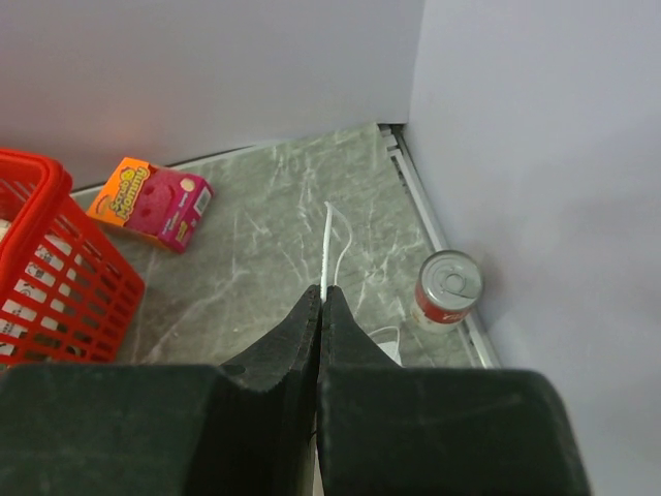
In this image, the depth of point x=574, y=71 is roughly 26.2 cm.
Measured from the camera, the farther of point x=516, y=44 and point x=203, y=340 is point x=203, y=340.
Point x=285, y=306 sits 51.8 cm from the camera.
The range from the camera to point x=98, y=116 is 52.0 cm.
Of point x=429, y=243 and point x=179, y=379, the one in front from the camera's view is point x=179, y=379.
